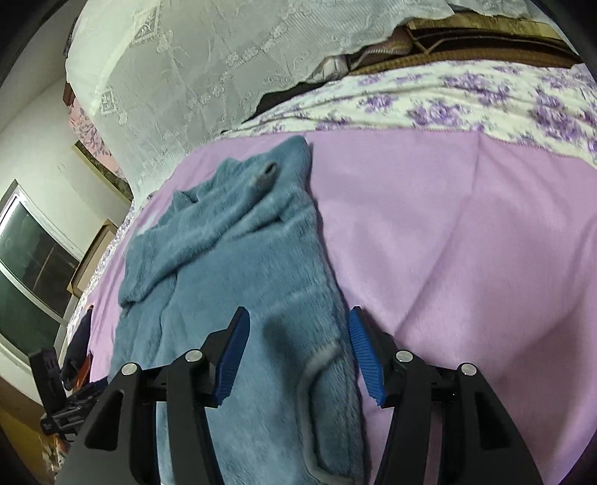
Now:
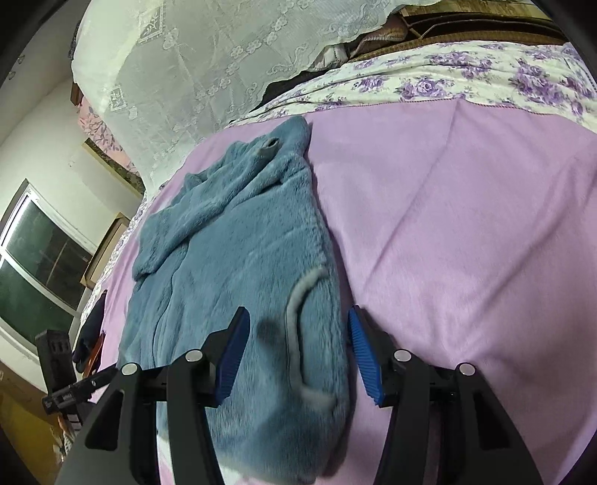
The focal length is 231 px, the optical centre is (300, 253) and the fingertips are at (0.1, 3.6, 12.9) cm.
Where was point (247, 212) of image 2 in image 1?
[243, 256]
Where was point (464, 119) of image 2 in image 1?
[486, 158]
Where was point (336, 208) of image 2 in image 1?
[348, 262]
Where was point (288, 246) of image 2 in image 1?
[296, 313]
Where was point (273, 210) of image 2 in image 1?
[275, 260]
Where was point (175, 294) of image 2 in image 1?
[166, 338]
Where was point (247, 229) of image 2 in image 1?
[244, 278]
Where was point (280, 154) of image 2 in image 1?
[280, 186]
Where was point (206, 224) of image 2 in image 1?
[196, 258]
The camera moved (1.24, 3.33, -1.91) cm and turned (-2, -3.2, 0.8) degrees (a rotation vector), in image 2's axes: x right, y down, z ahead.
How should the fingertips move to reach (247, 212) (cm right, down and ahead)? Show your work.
In image 1: (243, 256)
Lens distortion: small
Without the rotation = (243, 256) rotated by (2, 3.2, -0.8) degrees = (257, 249)
Disparity in y = 249 - 212 = 37 px
Pixels from centre = 249 - 253 = -4 px
Depth = (focal length * move down - pixels from centre * move ahead) / disparity = (231 * 3.33 - (-4) * (-1.91)) / 37 = (769.23 - 7.64) / 37 = 761.59 / 37 = 20.6 cm
Right of the camera ≈ -4.9 cm
Down from the camera ≈ -3.8 cm
Offset = (right, down, depth) - fingertips = (-4.9, -3.8, 20.6) - (0.1, 3.6, 12.9) = (-5.0, -7.4, 7.7) cm
Is that point where the fingertips would close? no
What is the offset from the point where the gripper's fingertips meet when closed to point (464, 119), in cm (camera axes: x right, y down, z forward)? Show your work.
In image 1: (486, 158)
Lens distortion: too large to triangulate
Depth by eye ≈ 13.2 cm
Right of the camera ≈ 13.7 cm
Down from the camera ≈ -11.3 cm
Offset = (right, down, depth) - fingertips = (13.7, -11.3, 13.2) - (0.1, 3.6, 12.9) = (13.6, -14.9, 0.3) cm
Is that point where the fingertips would close? no
